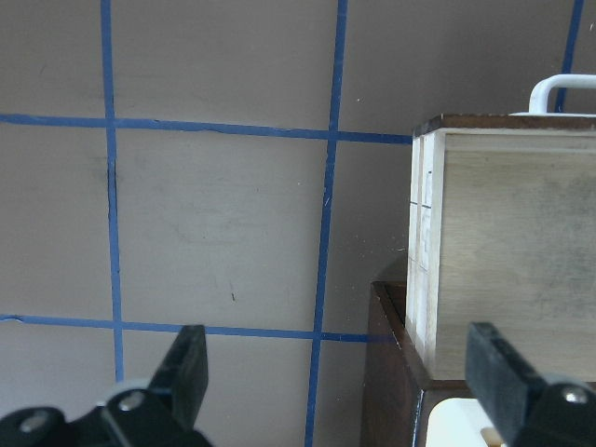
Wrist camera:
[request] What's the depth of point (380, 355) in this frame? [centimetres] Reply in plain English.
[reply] Looking through the camera, point (380, 355) is about 44.1 cm away.
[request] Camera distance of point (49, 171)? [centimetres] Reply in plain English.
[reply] The estimated depth of point (49, 171) from the camera is 47.8 cm.
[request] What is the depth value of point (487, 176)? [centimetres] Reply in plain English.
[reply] In camera coordinates, point (487, 176) has a depth of 36.8 cm.
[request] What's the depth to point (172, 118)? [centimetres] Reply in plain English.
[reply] From the viewpoint of this photo, point (172, 118) is 46.5 cm away.
